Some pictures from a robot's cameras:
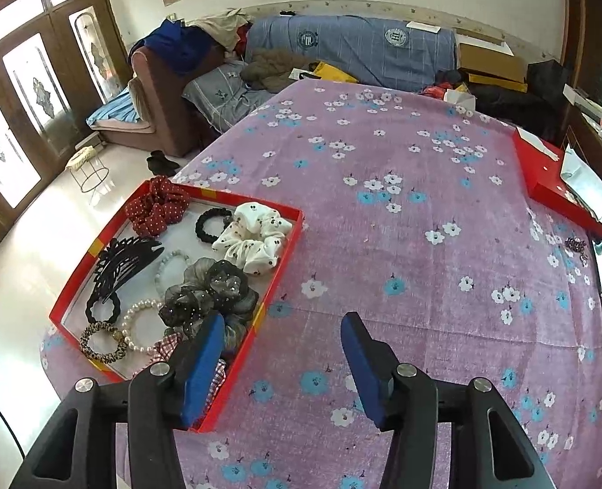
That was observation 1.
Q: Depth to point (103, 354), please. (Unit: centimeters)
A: 21.0 centimeters
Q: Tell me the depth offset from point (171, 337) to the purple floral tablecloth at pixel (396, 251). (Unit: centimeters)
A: 7.7 centimeters
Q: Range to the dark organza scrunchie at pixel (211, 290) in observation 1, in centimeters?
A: 23.8 centimeters
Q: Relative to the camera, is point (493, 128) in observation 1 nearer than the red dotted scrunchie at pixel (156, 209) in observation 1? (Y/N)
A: N
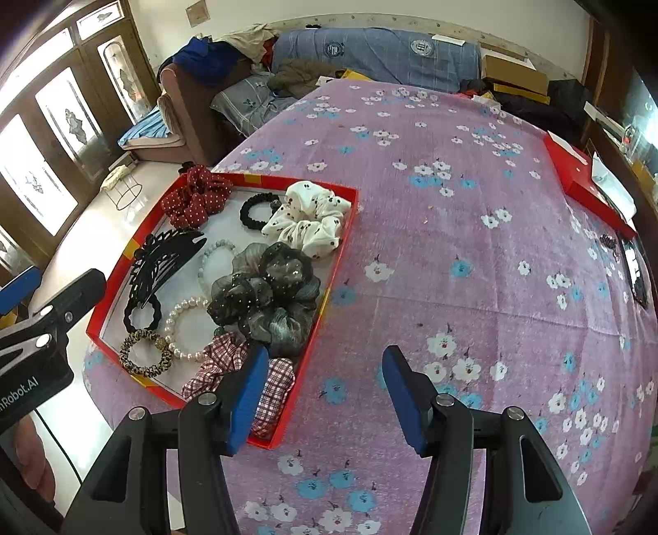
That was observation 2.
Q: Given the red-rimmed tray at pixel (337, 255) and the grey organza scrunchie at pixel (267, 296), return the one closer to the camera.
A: The grey organza scrunchie
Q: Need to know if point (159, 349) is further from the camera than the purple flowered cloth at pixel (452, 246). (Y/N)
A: N
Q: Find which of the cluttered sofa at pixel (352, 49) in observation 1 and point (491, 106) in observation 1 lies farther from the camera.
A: The cluttered sofa at pixel (352, 49) in observation 1
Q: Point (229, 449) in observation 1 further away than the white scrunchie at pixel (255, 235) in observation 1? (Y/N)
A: N
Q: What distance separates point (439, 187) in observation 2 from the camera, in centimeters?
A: 29.5 centimeters
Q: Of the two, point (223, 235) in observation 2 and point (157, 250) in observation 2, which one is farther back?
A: Point (223, 235) in observation 2
